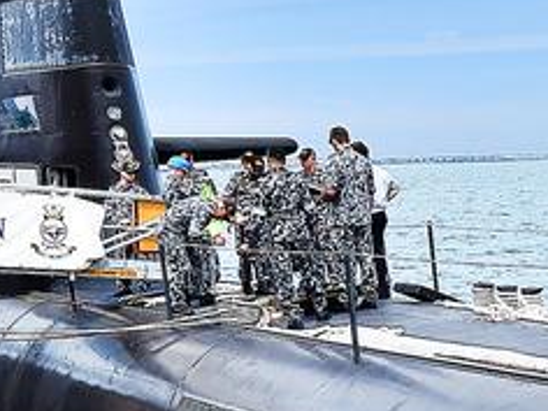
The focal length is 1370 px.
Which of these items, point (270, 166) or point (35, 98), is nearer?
point (270, 166)

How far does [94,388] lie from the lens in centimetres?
1018

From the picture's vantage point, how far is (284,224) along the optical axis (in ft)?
33.6

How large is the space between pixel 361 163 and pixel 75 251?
3.15m

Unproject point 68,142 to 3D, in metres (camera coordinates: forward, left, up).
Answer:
(13.42, 2.03, 0.62)

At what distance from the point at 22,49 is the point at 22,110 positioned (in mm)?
595

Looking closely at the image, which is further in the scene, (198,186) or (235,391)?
(198,186)

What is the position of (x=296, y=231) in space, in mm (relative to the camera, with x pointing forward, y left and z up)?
(10223, -161, -190)

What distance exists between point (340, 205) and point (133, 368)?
1954 millimetres

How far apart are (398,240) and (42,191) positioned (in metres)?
45.1

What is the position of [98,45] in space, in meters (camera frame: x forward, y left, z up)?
(13.55, 1.74, 1.59)

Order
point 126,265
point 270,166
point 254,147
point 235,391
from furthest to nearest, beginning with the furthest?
point 254,147 > point 126,265 > point 270,166 > point 235,391

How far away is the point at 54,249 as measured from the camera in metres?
12.2

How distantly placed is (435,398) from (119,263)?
5.70 meters

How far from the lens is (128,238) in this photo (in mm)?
12147

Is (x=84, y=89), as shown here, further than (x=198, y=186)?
Yes

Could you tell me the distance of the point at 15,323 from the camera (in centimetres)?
1241

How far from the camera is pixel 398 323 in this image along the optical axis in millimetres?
9605

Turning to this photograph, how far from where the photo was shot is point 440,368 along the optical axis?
305 inches

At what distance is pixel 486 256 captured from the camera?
118 ft

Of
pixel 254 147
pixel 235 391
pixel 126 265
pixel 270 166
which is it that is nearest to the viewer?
pixel 235 391

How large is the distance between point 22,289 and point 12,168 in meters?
1.26

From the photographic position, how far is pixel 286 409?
320 inches
